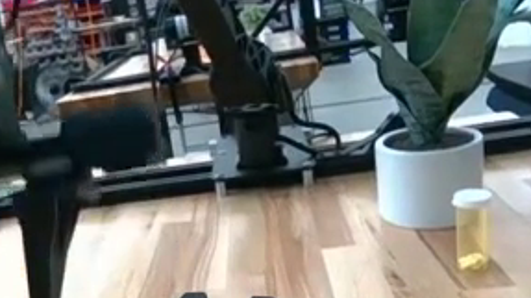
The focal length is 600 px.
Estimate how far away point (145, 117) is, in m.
0.266
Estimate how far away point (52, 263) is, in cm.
28.0
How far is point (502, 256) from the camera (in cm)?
49.5
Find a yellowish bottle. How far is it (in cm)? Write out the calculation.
Position in the image: (474, 198)
Edges: (472, 189), (472, 271)
Apparent size = 271 - 189 = 82 px
Physical size ~ 6.7 cm
Distance from the camera = focal length * physical size / apparent size = 600 * 6.7 / 82 = 49.0 cm
